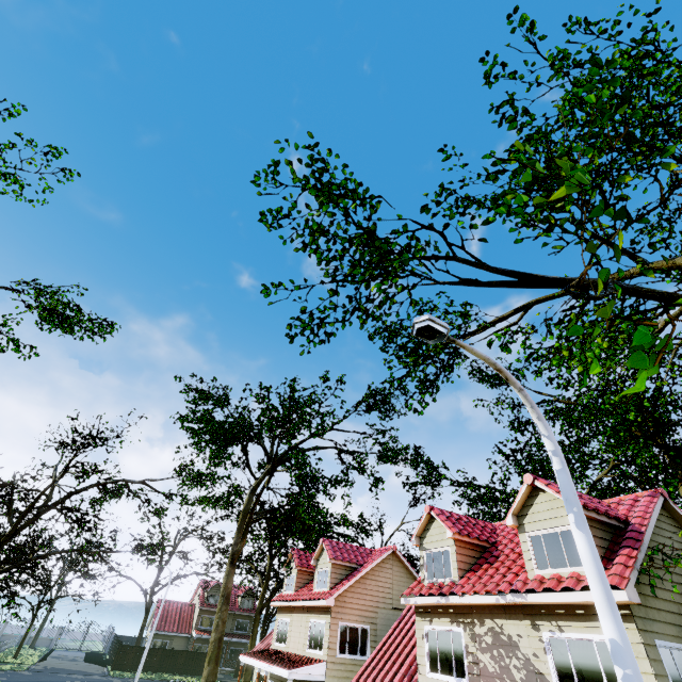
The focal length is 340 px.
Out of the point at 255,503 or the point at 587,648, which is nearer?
the point at 587,648

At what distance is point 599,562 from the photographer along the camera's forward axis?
3.97 metres

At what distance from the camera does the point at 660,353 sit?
2.09 metres

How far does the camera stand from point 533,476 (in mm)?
11164

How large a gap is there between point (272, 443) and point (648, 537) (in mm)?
35637

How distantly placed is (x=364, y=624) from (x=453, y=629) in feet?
30.8

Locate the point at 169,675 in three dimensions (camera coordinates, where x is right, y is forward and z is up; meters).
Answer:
(-19.48, 38.84, -38.05)

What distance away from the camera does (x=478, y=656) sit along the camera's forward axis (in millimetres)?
10742

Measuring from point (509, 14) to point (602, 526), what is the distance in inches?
542

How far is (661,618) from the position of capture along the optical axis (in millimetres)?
8461

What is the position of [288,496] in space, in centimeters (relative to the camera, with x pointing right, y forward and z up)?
(-439, 2839, -1291)

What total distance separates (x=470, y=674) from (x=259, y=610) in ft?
108

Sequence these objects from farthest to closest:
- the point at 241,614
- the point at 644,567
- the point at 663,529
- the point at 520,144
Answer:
the point at 241,614 > the point at 663,529 > the point at 644,567 > the point at 520,144

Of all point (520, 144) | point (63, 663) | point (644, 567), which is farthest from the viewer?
point (63, 663)

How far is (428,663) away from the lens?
12195mm

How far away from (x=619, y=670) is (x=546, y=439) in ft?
8.03

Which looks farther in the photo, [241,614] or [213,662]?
[241,614]

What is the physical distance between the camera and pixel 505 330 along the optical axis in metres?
9.38

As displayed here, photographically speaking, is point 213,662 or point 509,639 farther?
point 213,662

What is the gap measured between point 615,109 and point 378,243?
3.50 meters

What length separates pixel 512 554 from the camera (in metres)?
12.4

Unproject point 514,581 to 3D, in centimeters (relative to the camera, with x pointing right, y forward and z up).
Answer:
(540, 1063, -749)

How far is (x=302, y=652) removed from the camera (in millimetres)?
19281
